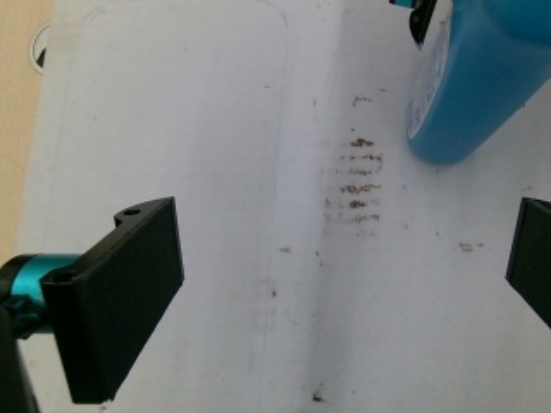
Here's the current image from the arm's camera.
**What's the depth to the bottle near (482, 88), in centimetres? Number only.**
14.8

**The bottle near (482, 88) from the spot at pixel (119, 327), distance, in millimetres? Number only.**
156

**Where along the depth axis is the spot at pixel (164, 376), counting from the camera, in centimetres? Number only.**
27.5

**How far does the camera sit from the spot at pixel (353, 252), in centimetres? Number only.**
26.0

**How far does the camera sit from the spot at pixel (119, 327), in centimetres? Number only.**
7.7

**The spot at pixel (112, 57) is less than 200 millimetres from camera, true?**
no

